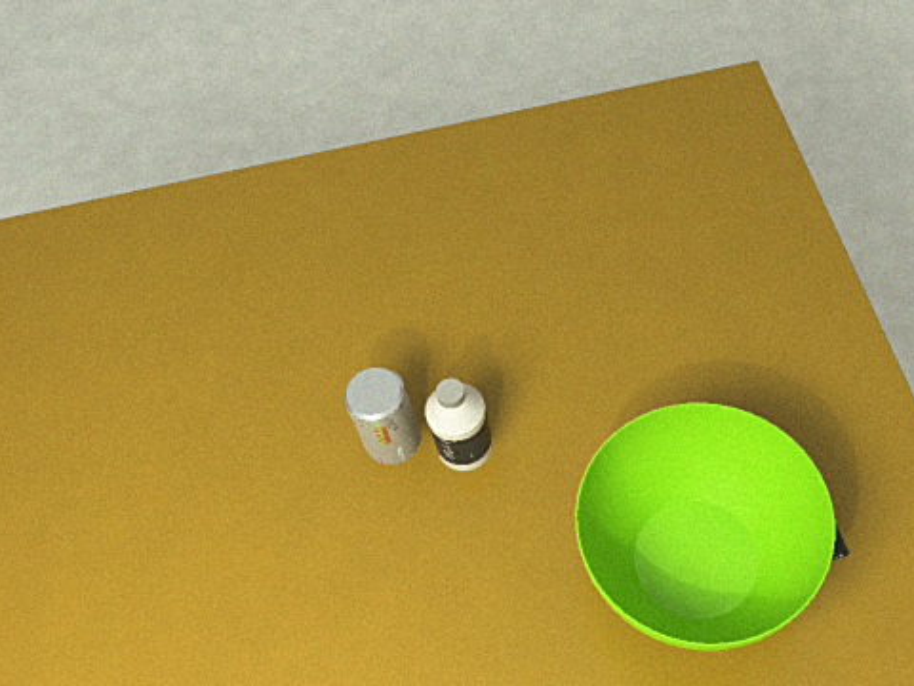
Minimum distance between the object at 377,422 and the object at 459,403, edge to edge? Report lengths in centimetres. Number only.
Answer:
2
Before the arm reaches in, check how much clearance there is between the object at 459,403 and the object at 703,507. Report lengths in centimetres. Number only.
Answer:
14
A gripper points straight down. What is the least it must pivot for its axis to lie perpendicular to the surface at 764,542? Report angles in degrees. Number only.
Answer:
47
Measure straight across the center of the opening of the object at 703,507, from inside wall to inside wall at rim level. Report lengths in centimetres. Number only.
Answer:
25
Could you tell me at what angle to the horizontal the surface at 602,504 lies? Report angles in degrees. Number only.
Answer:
63
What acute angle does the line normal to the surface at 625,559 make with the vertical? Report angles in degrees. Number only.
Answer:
48
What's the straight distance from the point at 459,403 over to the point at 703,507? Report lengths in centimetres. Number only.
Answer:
30
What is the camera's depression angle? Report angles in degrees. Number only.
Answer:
58
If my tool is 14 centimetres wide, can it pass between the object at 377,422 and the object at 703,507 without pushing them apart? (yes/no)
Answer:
yes
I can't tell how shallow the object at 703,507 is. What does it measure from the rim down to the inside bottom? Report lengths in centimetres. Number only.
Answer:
12
